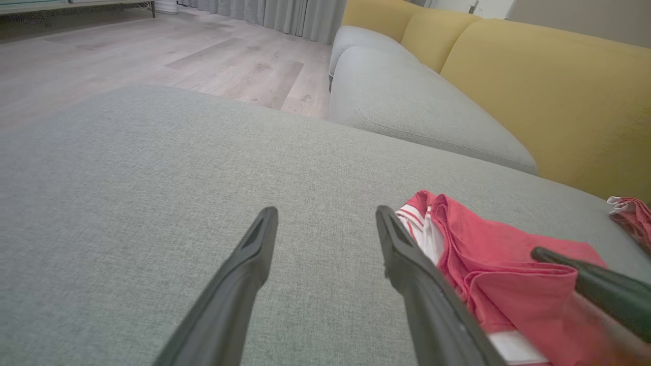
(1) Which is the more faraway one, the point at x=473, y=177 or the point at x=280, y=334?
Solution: Out of the point at x=473, y=177 and the point at x=280, y=334, the one further from the camera is the point at x=473, y=177.
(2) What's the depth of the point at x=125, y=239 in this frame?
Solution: The range from the camera to the point at x=125, y=239 is 0.178 m.
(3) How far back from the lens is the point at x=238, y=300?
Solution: In this image, the depth of the point at x=238, y=300 is roughly 0.066 m.
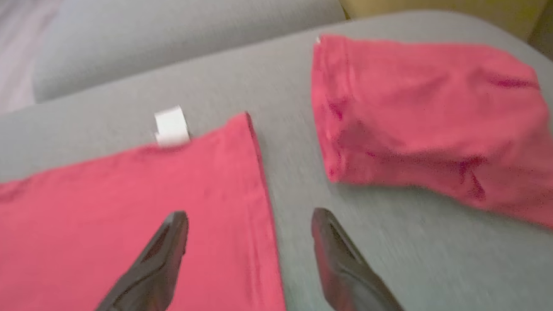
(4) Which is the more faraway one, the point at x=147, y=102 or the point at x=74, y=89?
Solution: Out of the point at x=147, y=102 and the point at x=74, y=89, the one further from the camera is the point at x=74, y=89.
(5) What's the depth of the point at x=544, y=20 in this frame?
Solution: The range from the camera to the point at x=544, y=20 is 0.571 m.
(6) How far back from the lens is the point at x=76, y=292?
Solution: In this image, the depth of the point at x=76, y=292 is roughly 0.175 m.
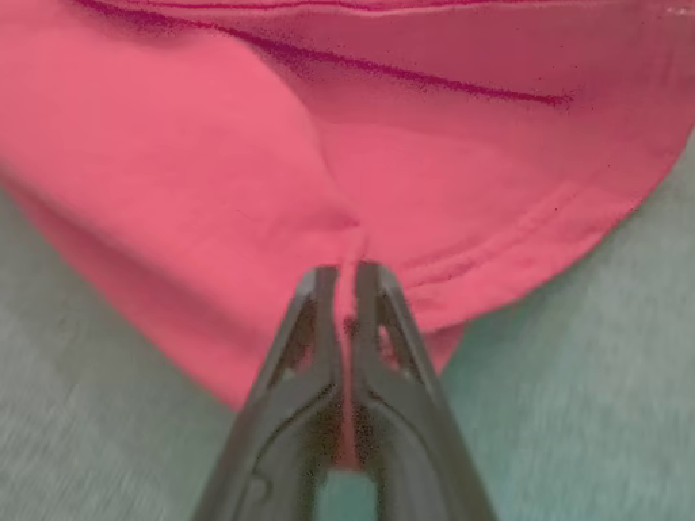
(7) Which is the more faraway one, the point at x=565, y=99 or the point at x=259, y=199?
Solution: Out of the point at x=565, y=99 and the point at x=259, y=199, the one further from the camera is the point at x=565, y=99.
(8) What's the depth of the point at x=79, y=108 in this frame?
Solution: The range from the camera to the point at x=79, y=108 is 0.159 m.
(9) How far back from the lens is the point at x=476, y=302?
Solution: In this image, the depth of the point at x=476, y=302 is roughly 0.145 m.
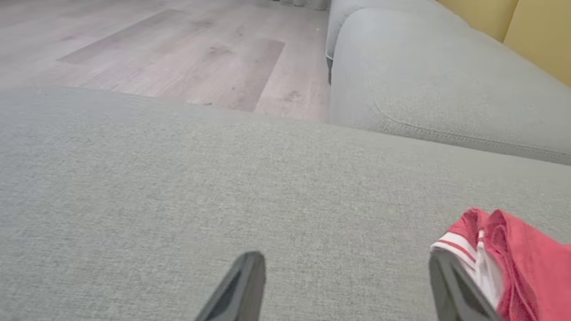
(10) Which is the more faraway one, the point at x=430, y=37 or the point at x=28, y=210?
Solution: Out of the point at x=430, y=37 and the point at x=28, y=210, the one further from the camera is the point at x=430, y=37.
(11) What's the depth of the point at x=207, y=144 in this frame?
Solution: The range from the camera to the point at x=207, y=144 is 0.374 m.
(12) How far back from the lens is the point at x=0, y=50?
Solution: In this image, the depth of the point at x=0, y=50 is roughly 1.658 m.
